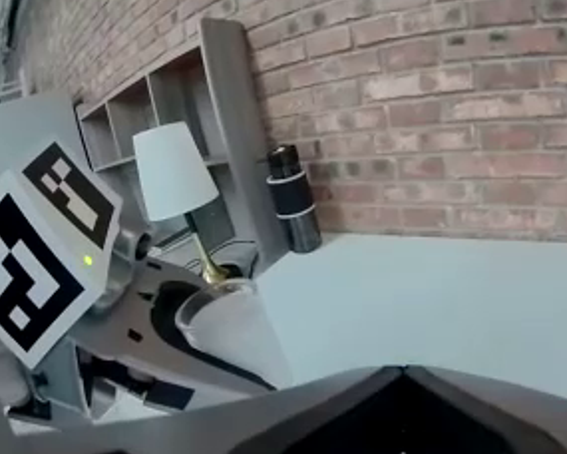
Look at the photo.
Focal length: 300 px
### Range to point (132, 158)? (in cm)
The camera is 101.4 cm from point (132, 158).

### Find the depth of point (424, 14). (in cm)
That's 44.1 cm.

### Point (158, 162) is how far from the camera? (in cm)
I'd estimate 62.5 cm.

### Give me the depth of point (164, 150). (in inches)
Close to 24.5 in.

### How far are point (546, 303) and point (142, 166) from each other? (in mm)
My estimate is 785 mm.

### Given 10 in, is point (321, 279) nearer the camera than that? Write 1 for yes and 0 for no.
0

